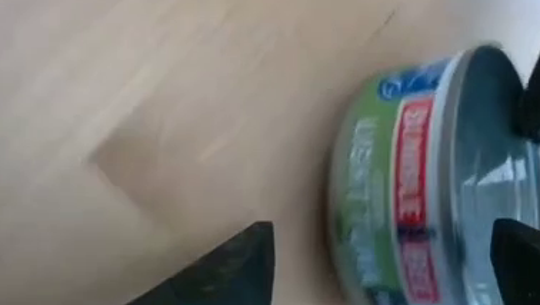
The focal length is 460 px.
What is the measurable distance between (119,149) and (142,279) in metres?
0.027

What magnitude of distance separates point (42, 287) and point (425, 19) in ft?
0.471

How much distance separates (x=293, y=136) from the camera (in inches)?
4.96

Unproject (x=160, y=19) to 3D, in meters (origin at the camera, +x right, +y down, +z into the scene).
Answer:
(-0.022, -0.028, 0.102)

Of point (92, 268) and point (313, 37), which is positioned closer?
point (92, 268)

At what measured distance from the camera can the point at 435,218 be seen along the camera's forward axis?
104mm

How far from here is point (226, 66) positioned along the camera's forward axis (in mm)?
113

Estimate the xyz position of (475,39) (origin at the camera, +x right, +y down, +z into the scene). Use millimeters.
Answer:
(87, -48, 189)

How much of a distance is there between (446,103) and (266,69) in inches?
1.80

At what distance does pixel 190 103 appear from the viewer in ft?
0.350

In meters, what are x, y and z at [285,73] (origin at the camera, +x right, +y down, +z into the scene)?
(0.004, -0.021, 0.124)

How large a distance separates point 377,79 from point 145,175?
7.2cm

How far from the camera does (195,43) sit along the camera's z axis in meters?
0.107

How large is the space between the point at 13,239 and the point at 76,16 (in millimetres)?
41

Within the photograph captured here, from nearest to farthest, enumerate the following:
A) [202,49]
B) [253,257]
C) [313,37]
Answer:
1. [253,257]
2. [202,49]
3. [313,37]

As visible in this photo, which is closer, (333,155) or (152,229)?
(152,229)

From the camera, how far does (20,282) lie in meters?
0.086

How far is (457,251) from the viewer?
102 millimetres

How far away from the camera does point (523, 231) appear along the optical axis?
0.090 m

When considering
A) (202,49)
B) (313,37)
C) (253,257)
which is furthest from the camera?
(313,37)

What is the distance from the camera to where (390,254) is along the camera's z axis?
11.2 cm
